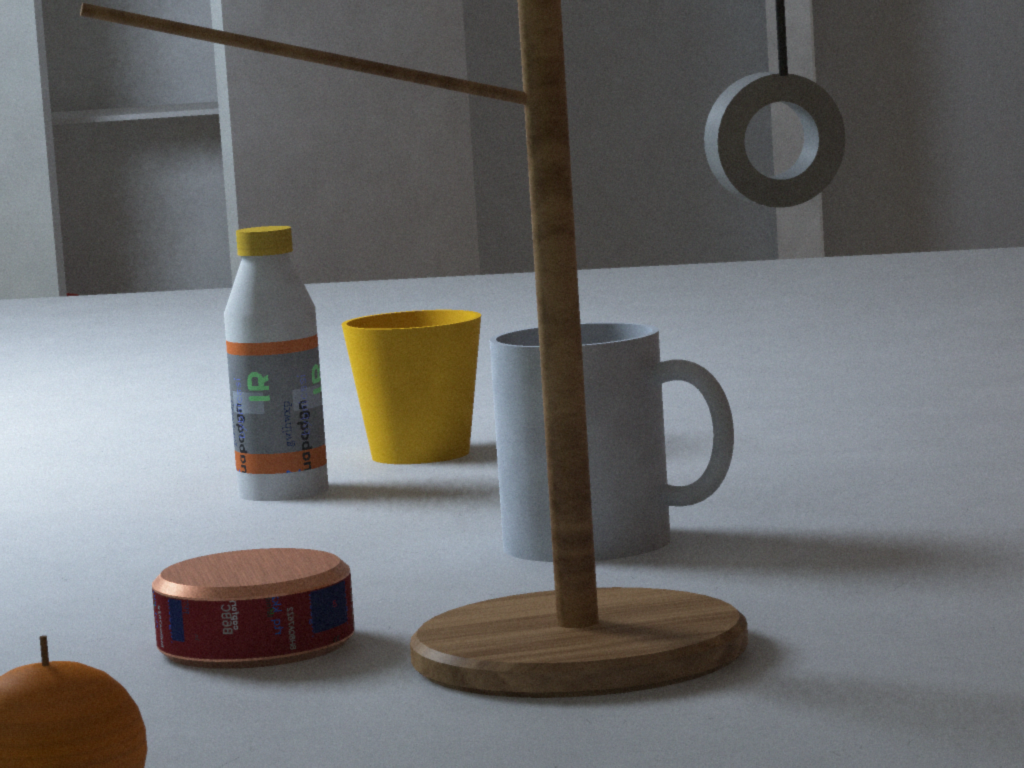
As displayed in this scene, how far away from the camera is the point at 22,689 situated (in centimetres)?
101.7

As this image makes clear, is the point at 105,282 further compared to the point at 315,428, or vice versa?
the point at 105,282

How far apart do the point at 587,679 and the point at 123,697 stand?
0.22 m

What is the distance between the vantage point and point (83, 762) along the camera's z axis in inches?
39.70

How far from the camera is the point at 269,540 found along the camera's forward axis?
5.024 feet

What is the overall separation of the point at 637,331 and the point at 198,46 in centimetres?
194.5

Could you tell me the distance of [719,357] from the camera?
6.787ft

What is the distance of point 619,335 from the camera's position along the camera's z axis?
148.6 cm

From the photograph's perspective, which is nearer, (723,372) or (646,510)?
(646,510)

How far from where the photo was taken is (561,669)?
3.860 ft

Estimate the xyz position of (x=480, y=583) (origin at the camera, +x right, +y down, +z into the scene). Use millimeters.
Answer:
(-15, 92, 1398)

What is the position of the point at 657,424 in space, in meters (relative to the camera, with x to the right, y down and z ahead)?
(0.070, 0.019, 1.445)

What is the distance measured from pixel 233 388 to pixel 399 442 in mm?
123

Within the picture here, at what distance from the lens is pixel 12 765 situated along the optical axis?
100.6 centimetres

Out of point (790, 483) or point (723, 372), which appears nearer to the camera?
point (790, 483)

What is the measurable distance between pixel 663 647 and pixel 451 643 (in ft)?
0.29

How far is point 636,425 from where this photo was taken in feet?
4.70

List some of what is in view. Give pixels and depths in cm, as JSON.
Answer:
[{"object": "can", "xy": [253, 608], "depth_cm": 125.4}, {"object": "bottle", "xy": [274, 373], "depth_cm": 162.9}]
